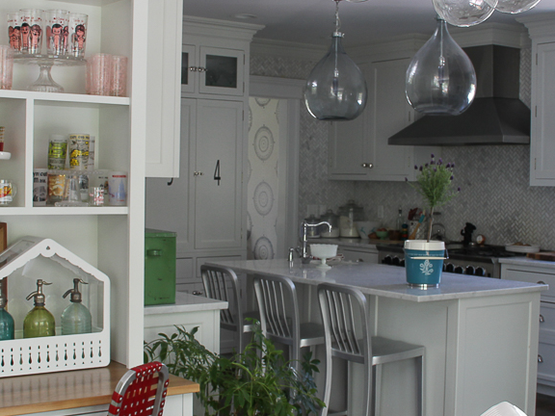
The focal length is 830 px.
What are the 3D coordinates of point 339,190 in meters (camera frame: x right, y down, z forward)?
(0.60, -0.17, 7.94)

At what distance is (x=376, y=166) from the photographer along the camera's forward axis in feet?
24.0

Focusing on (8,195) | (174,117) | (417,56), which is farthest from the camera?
(417,56)

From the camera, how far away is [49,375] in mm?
2754

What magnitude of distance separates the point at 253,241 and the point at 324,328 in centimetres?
305

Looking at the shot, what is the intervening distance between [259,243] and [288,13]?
6.96 ft

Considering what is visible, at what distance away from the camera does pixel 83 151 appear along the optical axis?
291cm

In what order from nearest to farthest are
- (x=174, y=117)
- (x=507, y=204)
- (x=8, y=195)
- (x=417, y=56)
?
(x=8, y=195) < (x=174, y=117) < (x=417, y=56) < (x=507, y=204)

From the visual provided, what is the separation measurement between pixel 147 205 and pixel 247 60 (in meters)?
1.51

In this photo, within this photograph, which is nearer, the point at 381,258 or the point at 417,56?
the point at 417,56

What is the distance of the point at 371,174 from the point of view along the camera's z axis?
7.33 m

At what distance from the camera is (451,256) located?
6187 mm

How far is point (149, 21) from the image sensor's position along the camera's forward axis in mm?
3341

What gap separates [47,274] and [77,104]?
616 mm

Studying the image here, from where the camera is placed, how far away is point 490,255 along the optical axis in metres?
5.99

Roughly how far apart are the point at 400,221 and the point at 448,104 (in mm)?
3350

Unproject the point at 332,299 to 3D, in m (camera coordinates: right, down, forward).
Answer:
(0.28, 0.46, 4.17)

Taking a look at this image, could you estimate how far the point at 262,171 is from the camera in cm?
749

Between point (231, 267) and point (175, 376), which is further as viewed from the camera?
point (231, 267)

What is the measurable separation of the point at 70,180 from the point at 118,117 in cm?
27

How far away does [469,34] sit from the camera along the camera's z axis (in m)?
6.42

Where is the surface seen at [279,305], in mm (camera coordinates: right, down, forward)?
(15, 530, 4510)
